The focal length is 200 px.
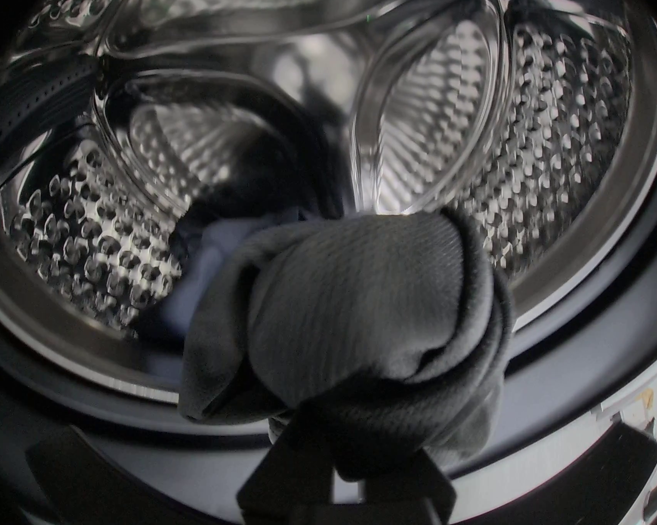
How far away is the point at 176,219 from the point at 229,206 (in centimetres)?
7.8

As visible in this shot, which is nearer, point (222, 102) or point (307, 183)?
point (222, 102)

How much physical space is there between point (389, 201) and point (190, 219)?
27.7cm

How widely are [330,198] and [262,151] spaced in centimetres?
9.7

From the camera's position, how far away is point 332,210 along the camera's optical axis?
0.257 m

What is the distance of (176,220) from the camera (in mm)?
238

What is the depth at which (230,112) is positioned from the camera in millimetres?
162

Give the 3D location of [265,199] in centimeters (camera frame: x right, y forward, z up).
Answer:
(-8.5, 26.0, 8.5)

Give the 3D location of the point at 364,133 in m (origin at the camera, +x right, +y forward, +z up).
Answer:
(0.036, 0.188, 0.136)

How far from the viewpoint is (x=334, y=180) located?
0.744 ft

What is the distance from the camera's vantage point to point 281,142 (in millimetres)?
192

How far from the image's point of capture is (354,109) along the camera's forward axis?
0.168 meters

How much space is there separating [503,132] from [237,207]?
1.277 feet

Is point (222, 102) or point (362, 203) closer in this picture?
point (222, 102)

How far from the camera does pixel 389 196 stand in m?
0.278

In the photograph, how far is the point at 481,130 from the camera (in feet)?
0.691

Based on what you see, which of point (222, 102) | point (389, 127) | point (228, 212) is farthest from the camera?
point (228, 212)

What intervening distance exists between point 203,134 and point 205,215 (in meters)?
0.104

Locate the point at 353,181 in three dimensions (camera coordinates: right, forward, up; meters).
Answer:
(0.029, 0.231, 0.098)

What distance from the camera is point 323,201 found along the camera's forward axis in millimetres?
245

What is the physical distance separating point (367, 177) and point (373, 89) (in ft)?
0.328

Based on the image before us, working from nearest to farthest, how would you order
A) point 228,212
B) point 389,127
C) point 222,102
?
1. point 222,102
2. point 389,127
3. point 228,212
